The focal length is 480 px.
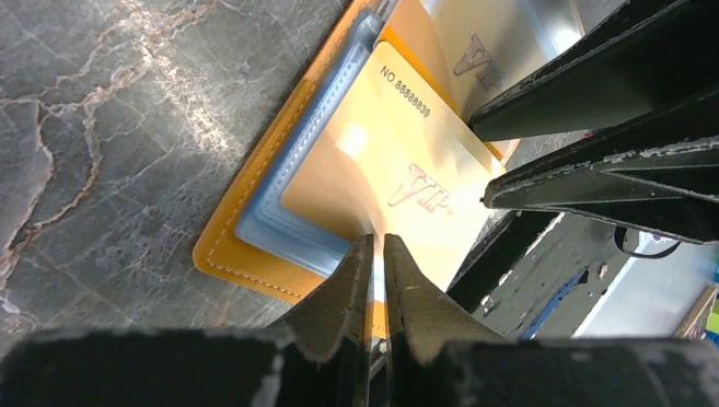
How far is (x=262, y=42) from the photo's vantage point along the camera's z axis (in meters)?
0.119

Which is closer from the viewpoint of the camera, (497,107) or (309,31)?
(309,31)

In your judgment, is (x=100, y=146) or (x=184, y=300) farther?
(x=184, y=300)

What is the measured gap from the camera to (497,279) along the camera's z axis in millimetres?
237

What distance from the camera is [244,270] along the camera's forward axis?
0.136 m

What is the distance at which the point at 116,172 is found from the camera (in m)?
0.108

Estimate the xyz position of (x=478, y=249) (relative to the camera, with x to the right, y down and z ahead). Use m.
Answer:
(0.060, 0.023, 0.235)

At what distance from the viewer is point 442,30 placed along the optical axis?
144 mm

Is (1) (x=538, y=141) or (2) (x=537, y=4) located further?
(1) (x=538, y=141)

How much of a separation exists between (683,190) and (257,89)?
0.126 meters

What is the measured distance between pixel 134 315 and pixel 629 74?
16.0cm

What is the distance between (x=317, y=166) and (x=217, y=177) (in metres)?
0.027

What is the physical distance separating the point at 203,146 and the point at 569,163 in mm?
101

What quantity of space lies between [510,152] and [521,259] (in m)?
0.073

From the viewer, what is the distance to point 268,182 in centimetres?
12.8

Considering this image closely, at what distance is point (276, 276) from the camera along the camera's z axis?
0.143 meters

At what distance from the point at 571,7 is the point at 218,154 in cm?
15.1

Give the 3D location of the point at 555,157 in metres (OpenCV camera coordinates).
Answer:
(0.058, -0.014, 0.138)

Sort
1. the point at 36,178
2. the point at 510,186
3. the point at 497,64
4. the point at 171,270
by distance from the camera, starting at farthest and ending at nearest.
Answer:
the point at 497,64 → the point at 510,186 → the point at 171,270 → the point at 36,178

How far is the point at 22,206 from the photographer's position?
9.9 cm

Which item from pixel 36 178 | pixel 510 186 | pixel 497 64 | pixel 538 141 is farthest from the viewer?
pixel 538 141

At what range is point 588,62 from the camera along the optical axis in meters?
0.139

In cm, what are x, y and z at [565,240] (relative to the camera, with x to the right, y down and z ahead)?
(12.0, 2.1, 27.1)
